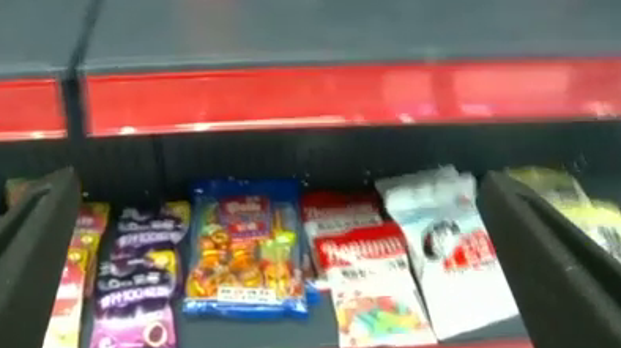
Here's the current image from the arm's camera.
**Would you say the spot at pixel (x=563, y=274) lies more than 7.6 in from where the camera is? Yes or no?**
No

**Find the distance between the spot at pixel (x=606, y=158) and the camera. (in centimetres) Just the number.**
91.6

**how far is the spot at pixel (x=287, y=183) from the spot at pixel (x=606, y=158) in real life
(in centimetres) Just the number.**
53.2

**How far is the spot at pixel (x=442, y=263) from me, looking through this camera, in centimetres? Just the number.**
71.1

